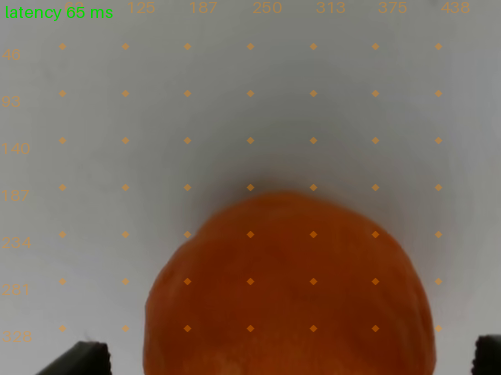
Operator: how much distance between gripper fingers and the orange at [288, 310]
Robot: 1.0 cm
